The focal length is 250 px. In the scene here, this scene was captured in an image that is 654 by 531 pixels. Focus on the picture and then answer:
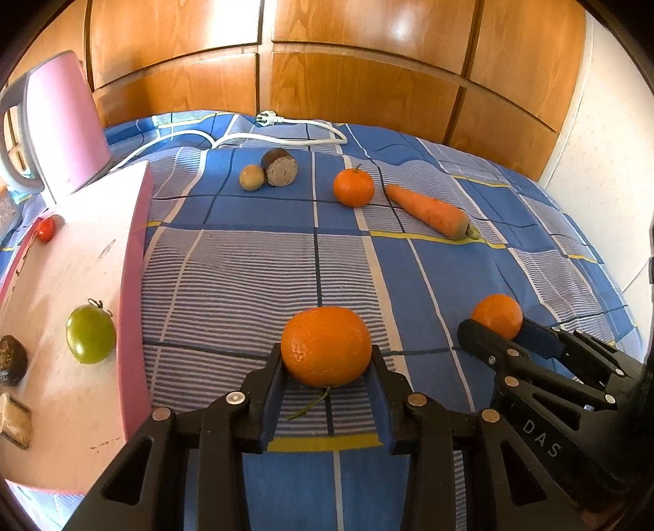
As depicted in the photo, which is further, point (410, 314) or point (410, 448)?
point (410, 314)

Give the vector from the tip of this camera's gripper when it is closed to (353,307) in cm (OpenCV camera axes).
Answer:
(1.8, -2.1, 2.1)

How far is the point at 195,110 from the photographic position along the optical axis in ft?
1.093

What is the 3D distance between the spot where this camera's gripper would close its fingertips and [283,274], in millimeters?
60

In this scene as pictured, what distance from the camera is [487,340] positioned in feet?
0.378

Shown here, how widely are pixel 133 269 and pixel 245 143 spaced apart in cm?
21.2

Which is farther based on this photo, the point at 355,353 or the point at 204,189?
the point at 204,189

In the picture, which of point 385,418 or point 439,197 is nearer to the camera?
point 385,418

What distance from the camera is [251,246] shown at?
0.178 meters

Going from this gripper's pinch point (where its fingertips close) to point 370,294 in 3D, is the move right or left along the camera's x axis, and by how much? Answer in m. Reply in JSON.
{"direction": "right", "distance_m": 0.030}

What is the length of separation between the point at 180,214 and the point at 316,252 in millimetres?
131

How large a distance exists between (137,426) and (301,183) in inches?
9.64

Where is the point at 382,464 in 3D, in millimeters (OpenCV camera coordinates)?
(27, 83, 93)

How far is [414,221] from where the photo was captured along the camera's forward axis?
0.741 ft

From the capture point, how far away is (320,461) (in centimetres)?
9.2

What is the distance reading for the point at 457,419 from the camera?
7.0 cm

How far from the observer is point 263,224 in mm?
196

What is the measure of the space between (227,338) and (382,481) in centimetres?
10.8

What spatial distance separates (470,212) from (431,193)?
5.4 centimetres

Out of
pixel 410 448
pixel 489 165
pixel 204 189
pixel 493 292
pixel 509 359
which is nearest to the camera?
pixel 410 448

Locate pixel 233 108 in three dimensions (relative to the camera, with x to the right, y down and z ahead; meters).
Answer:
(-0.167, -0.320, 0.354)

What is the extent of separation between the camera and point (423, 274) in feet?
0.583

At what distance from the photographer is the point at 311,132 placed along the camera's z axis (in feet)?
1.092

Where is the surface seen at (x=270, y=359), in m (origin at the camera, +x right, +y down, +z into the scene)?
(-0.023, 0.032, 0.103)

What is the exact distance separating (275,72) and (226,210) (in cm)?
32.1

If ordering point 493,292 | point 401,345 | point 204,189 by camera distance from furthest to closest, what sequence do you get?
point 204,189, point 493,292, point 401,345

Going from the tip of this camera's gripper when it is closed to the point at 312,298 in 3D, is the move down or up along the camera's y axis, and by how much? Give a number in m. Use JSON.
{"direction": "up", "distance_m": 0.026}
